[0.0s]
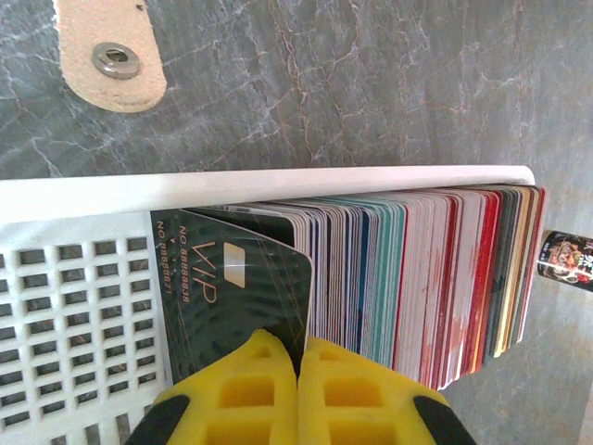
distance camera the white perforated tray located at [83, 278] 114 millimetres
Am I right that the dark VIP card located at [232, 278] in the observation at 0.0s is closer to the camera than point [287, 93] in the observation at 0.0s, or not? Yes
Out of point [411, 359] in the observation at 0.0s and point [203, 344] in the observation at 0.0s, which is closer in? Point [203, 344] in the observation at 0.0s
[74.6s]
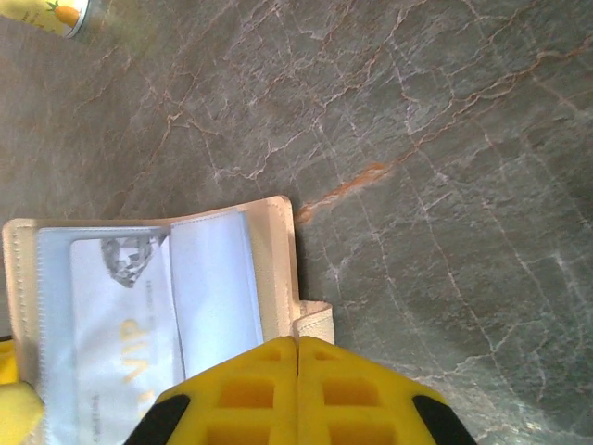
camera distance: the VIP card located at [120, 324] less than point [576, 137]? No
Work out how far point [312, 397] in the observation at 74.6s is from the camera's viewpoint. 63 millimetres
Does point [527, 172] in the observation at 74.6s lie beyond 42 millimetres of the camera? Yes
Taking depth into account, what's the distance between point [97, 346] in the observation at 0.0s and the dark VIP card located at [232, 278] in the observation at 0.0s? 62 millimetres
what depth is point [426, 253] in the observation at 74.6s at 110 millimetres
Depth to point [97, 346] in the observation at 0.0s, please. 120 millimetres
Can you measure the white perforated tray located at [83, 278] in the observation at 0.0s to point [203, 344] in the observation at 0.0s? 43 millimetres
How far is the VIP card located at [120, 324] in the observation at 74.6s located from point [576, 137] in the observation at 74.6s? 169 millimetres
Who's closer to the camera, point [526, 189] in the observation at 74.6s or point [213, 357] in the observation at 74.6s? Point [526, 189] in the observation at 74.6s
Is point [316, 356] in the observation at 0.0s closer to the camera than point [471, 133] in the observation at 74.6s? Yes
